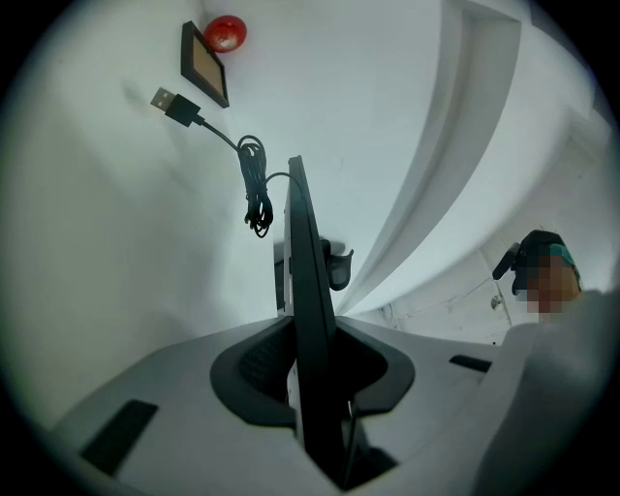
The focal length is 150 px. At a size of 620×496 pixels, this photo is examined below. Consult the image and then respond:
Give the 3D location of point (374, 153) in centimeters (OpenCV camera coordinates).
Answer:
(19.6, -28.7, 38.5)

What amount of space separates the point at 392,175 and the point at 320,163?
0.884 ft

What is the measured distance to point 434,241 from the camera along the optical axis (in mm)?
680

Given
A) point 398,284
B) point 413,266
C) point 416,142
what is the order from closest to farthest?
1. point 416,142
2. point 413,266
3. point 398,284

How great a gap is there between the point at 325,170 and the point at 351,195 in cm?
15.1

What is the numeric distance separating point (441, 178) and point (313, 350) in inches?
29.48

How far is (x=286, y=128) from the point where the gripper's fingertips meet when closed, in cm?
41.4

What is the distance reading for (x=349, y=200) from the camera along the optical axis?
0.538 m

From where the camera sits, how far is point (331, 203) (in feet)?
1.796

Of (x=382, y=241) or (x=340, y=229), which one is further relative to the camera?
(x=382, y=241)

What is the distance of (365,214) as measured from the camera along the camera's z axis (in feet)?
2.014

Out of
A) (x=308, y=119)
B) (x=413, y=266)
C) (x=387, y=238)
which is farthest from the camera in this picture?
(x=413, y=266)

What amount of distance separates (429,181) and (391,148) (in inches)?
10.21

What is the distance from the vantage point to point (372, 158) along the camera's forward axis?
39.8cm

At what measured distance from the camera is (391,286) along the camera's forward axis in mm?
1223

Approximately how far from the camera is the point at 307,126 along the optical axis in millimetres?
312

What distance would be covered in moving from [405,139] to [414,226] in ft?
1.695

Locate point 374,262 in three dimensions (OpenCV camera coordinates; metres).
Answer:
(0.465, 0.113, 1.017)

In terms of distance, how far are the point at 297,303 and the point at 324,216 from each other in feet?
1.738

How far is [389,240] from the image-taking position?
80.3cm

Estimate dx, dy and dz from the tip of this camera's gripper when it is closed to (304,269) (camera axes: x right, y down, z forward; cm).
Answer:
(-1.3, -3.5, 0.3)

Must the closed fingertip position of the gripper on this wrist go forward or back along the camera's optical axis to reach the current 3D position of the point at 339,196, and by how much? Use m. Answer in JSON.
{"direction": "forward", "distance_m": 0.409}

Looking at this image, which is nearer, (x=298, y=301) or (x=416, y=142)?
(x=298, y=301)

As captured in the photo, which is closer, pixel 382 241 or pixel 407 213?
pixel 407 213

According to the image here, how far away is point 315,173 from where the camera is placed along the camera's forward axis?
433 mm

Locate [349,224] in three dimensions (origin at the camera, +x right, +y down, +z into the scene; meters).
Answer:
(0.178, -0.104, 0.661)

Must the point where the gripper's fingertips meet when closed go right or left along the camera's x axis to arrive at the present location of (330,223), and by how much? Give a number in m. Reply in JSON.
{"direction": "right", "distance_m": 0.081}
